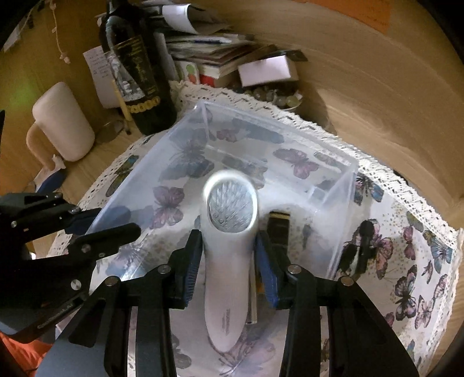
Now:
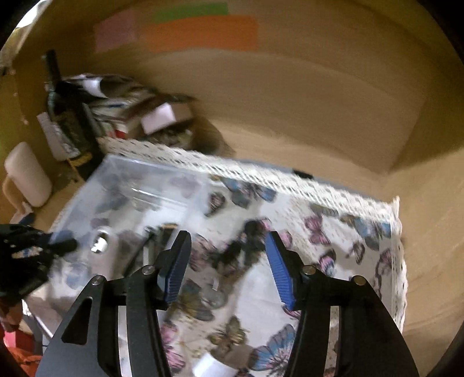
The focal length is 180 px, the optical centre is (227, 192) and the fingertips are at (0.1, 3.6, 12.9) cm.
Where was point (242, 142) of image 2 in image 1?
[348, 125]
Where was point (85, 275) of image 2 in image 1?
[136, 266]
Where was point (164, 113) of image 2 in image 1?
[274, 64]
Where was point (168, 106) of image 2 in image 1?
[282, 56]
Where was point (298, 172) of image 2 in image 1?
[399, 175]
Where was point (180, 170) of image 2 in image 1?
[288, 140]
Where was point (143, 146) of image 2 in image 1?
[241, 99]
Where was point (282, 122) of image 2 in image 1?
[392, 114]
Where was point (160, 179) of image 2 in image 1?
[261, 146]
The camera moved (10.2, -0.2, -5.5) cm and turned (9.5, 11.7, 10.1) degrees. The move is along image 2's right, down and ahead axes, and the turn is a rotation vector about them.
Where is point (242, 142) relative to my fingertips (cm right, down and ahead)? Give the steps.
In image 1: (348, 125)
Lens distortion: too large to triangulate
Depth ≈ 35.0 cm
Right of the camera ≈ 3.0 cm
Down from the camera ≈ -10.1 cm
Offset = (right, down, depth) - fingertips = (3.0, -10.1, 35.0) - (0.1, 3.6, 12.9) = (2.9, -13.7, 22.1) cm
If I closed now, would that point be between the fingertips? no
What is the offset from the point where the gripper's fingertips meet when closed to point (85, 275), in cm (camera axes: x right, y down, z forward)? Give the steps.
In image 1: (136, 266)
Lens distortion: too large to triangulate
Depth ≈ 17.4 cm
Right of the camera ≈ -20.2 cm
Down from the camera ≈ 11.9 cm
Offset = (right, down, depth) - fingertips = (-20.2, 11.9, 17.4) - (0.1, 3.6, 12.9) = (-20.3, 8.3, 4.5) cm
If I closed now, would that point be between the fingertips? no
